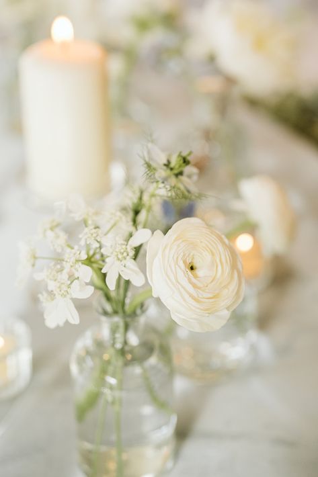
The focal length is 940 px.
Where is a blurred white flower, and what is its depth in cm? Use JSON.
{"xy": [269, 212], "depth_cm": 61.4}
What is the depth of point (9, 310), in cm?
69.2
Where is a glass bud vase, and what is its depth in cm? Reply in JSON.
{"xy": [218, 345], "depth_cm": 65.6}
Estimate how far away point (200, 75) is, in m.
0.890
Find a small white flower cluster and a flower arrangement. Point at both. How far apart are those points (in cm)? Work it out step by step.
Small white flower cluster: pixel (83, 258), depth ~ 47.1 cm
Flower arrangement: pixel (124, 249), depth ~ 46.5 cm
Difference across the image ~ 2.2 cm
Depth difference = 47.1 - 46.5 = 0.6 cm
Straight-line distance = sqrt(difference across the image**2 + depth difference**2) = sqrt(2.2**2 + 0.6**2) = 2.3 cm
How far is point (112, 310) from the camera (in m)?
0.520
